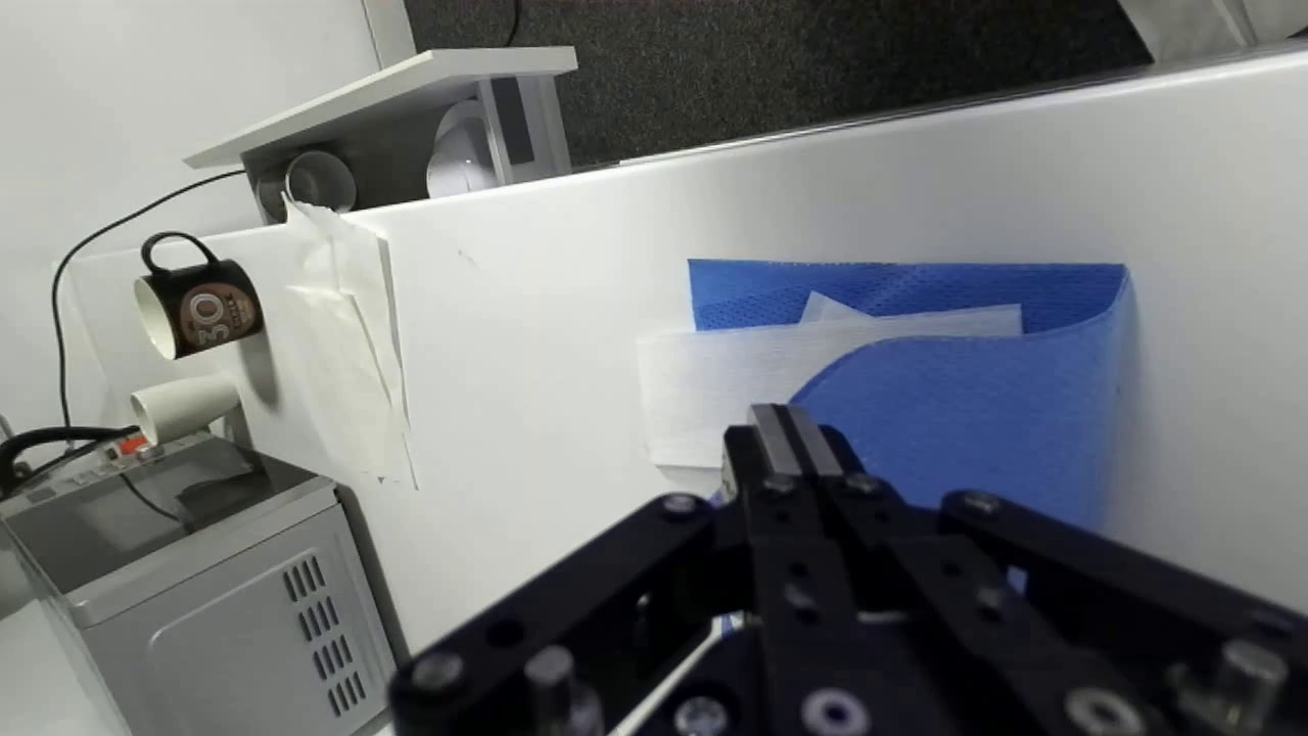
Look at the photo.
To keep the white mug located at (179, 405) in view, which half of the photo should you cover, the right or left?
(A) left (B) right
B
If each half of the frame held a separate inventory, which half's inventory, right or left, would be missing the white mug?
(A) left (B) right
B
